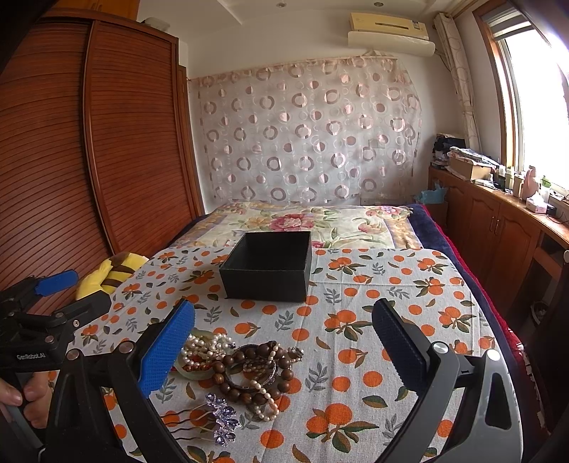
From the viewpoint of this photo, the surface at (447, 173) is 1.5 m away.
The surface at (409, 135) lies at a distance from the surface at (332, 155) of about 0.8 m.
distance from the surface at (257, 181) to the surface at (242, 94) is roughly 1.0 m
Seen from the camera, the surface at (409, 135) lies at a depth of 1.7 m.
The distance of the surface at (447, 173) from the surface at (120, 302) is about 2.2 m.
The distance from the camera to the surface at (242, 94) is 1.8 m.
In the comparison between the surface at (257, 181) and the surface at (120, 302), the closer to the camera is the surface at (120, 302).
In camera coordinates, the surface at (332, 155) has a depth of 2.0 m.
